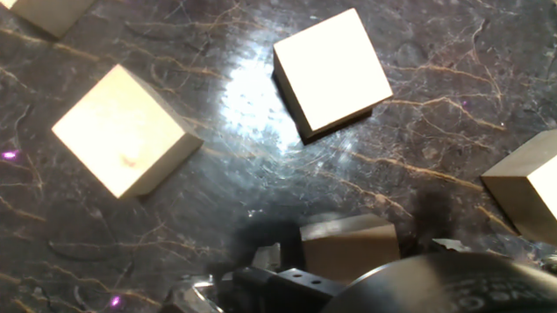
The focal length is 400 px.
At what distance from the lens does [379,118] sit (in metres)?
0.26

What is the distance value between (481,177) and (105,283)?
246 millimetres

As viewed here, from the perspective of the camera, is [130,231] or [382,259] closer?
[382,259]

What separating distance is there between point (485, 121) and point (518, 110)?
2.3 cm

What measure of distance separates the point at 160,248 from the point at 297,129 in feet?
0.38

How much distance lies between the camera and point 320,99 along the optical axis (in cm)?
20.8

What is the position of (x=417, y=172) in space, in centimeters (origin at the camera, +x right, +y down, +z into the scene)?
(8.9, 1.0, 25.4)

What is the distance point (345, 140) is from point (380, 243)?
0.274 feet

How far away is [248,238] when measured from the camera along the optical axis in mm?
252

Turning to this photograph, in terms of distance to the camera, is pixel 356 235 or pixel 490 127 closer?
pixel 356 235

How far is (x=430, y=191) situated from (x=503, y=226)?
0.170 ft

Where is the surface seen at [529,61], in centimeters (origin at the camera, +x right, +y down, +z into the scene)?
(16.3, -6.2, 25.7)

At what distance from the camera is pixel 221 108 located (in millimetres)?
255

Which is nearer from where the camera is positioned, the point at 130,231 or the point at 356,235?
the point at 356,235

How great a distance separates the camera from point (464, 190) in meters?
0.25

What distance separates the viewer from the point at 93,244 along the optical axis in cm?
25.1

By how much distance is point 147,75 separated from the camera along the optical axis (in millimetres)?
255

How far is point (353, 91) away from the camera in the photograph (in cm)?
20.8

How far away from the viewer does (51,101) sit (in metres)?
0.25

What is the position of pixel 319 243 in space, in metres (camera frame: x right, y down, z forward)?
(0.020, 0.042, 0.193)

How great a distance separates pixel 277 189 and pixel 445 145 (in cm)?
11.1
